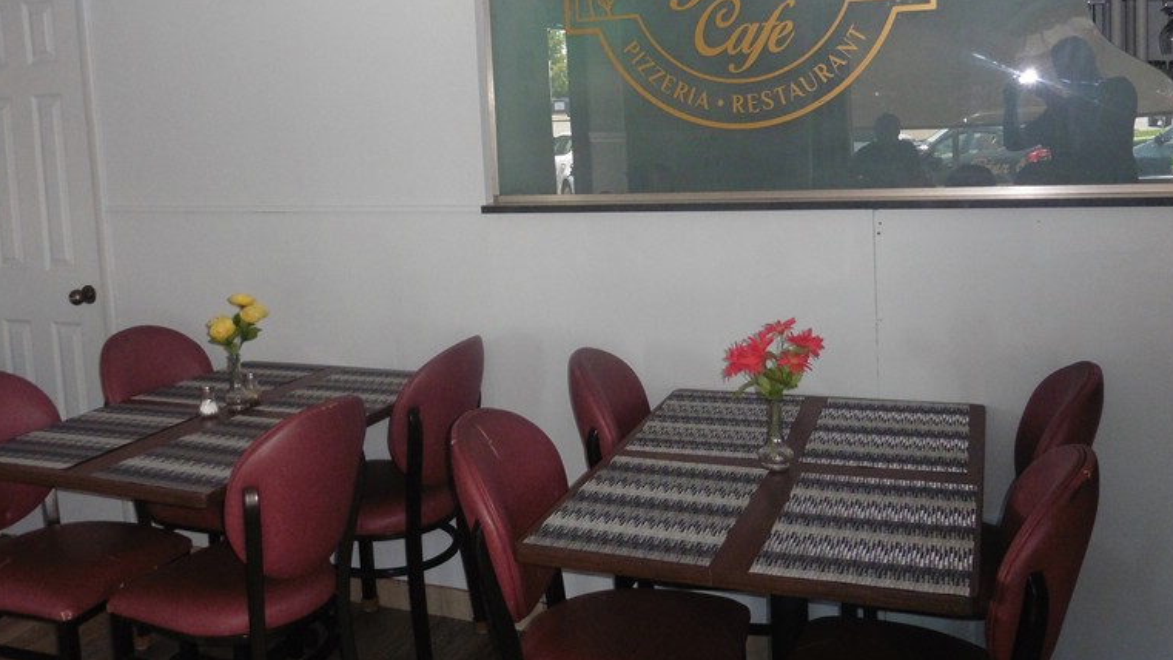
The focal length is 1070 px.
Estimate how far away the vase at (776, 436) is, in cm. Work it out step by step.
Edge pixels: (776, 397), (776, 471)
Real size ~ 15.1 cm
Size in pixels = 471 - 397 = 74 px
Distance = focal length * real size / size in pixels = 1070 * 15.1 / 74 = 218.3 cm
